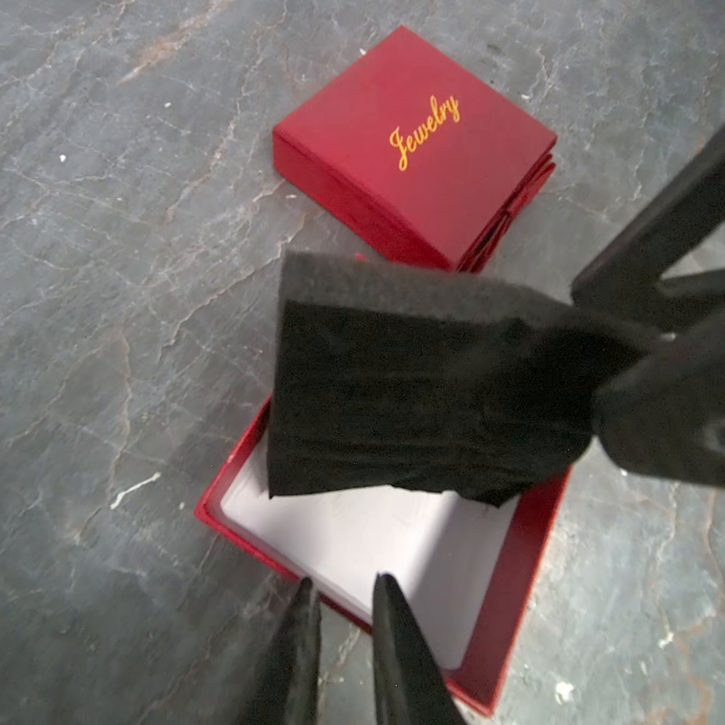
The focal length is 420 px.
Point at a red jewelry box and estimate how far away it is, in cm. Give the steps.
Position in the image: (409, 148)
Endpoints: (325, 87), (509, 225)
Span in pixels = √((509 - 325)² + (225 - 87)²) = 230 px
Physical span ≈ 8.8 cm
Depth = focal length · physical span / span in pixels = 420 · 8.8 / 230 = 16.1 cm
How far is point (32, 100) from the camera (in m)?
0.170
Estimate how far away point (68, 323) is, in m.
0.142
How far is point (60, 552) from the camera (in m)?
0.120
